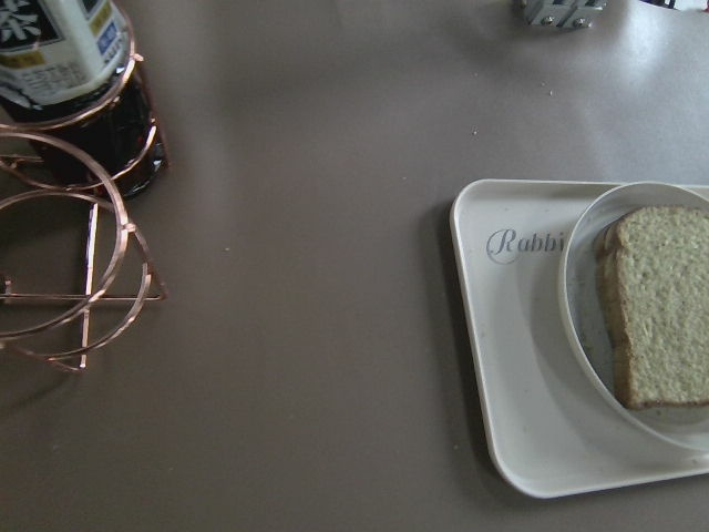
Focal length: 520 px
- What is the distance between the camera and point x=296, y=104? Reply in plain English.
- It's about 37.7cm away.
- Next: depth of point x=633, y=200 minus depth of point x=180, y=390. Reply in plain English.
- Roughly 10.3cm farther from the camera.
- Is point x=45, y=365 located more distant from the camera compared to point x=332, y=183?
- No
- Quick one: depth of point x=491, y=263? Reply in plain English.
- 37.7cm, roughly.
- Estimate depth: point x=394, y=140. Reply in plain English.
- Approximately 38.8cm.
- Estimate, in the real 3D scene, the distance from point x=180, y=390 to point x=332, y=183. Reply in plain English.
- Best guess: 17.0cm.
